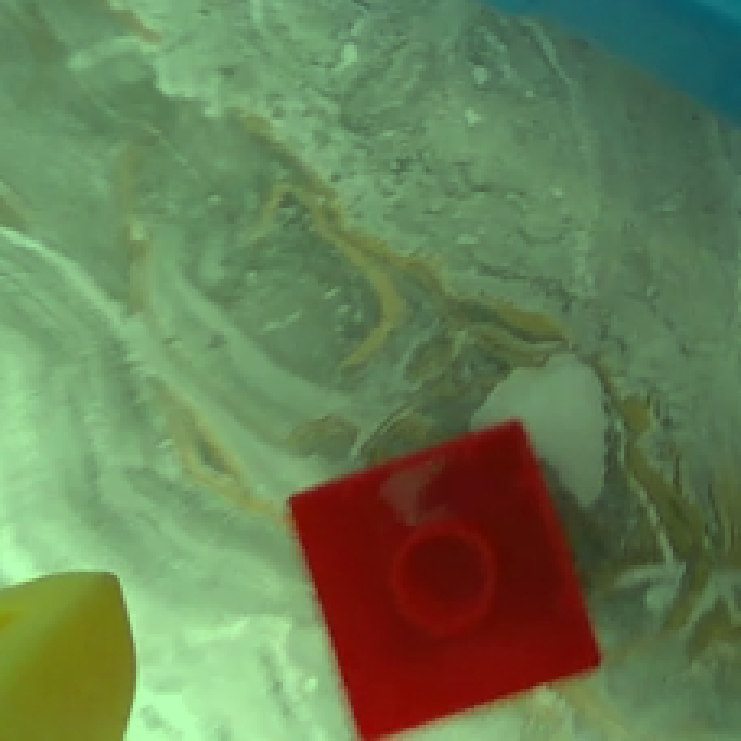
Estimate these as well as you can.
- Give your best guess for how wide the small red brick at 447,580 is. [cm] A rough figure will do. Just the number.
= 3
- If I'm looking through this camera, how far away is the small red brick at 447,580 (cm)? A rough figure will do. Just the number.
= 13
